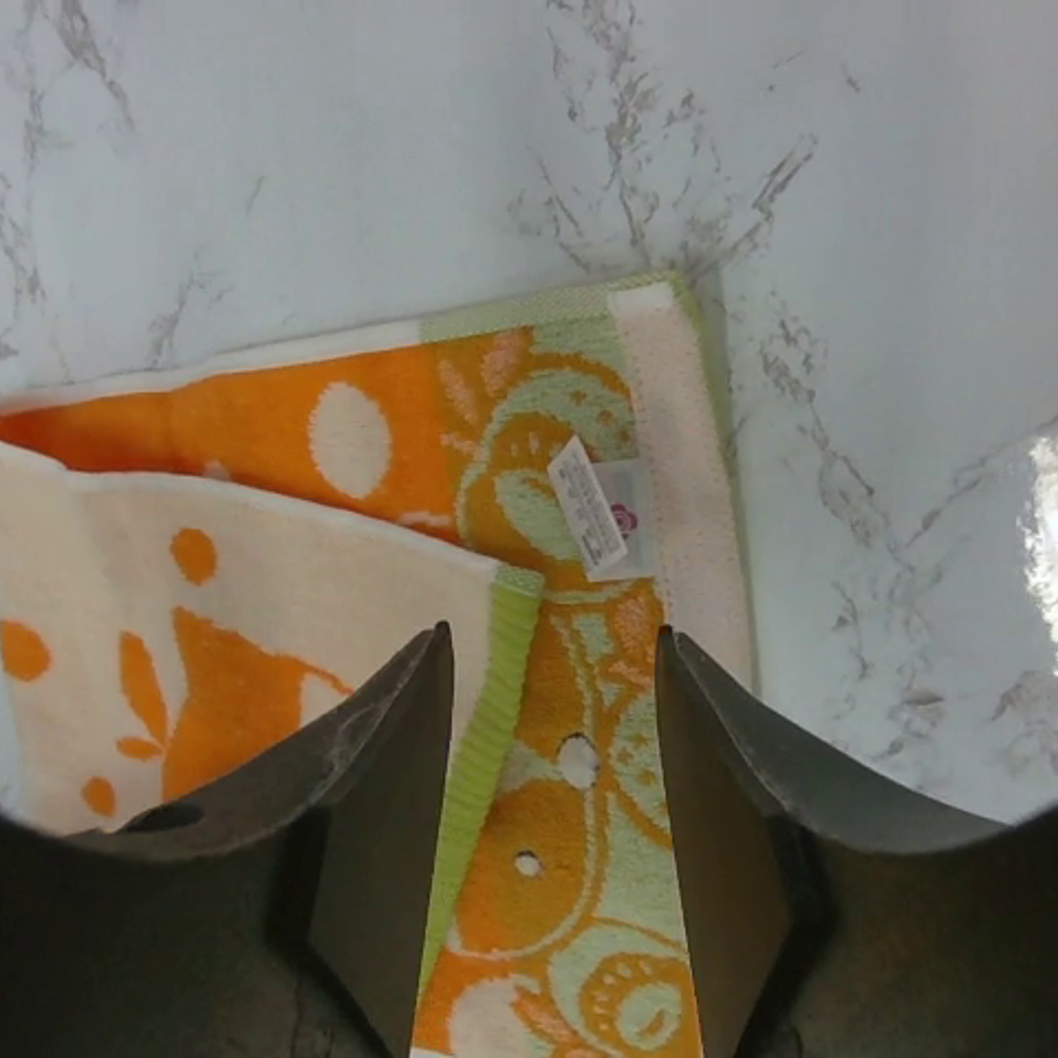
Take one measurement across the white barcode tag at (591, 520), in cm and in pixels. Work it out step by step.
Real size ≈ 3.2 cm
Edge pixels: (563, 448), (609, 565)
Size in pixels = √((609 − 563)² + (565 − 448)²) = 126 px
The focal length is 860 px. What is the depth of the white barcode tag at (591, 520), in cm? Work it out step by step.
Depth = focal length × real size ÷ size in pixels = 860 × 3.2 ÷ 126 = 21.8 cm
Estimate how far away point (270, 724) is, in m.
0.278
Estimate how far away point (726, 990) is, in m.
0.087
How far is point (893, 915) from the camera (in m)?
0.048
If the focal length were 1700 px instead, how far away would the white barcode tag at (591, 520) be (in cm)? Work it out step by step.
Depth = focal length × real size ÷ size in pixels = 1700 × 3.2 ÷ 126 = 43.2 cm
